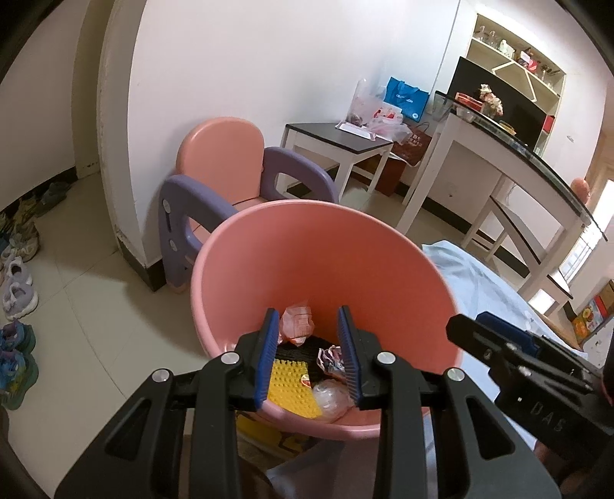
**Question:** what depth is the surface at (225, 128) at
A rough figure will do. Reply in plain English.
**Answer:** The surface at (225, 128) has a depth from the camera of 49 cm.

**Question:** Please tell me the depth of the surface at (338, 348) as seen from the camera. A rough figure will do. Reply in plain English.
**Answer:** The surface at (338, 348) sits 28 cm from the camera.

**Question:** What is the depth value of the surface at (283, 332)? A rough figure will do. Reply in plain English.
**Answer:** Looking through the camera, the surface at (283, 332) is about 31 cm away.

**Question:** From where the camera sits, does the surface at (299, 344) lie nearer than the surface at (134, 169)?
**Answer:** yes

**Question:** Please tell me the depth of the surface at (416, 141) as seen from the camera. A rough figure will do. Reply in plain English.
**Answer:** The surface at (416, 141) appears at a camera distance of 144 cm.

